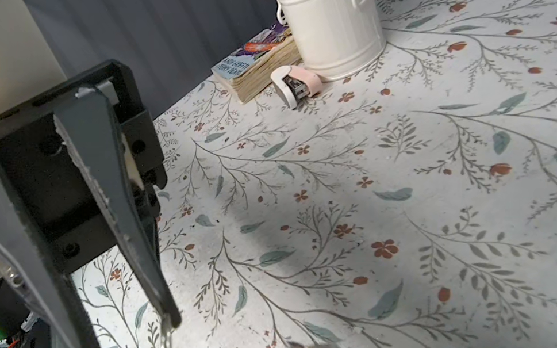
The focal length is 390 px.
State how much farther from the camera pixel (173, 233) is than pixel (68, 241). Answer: Looks like 26.2cm.
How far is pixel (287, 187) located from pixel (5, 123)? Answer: Roughly 29.1cm.
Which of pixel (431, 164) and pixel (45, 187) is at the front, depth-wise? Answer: Should be pixel (45, 187).
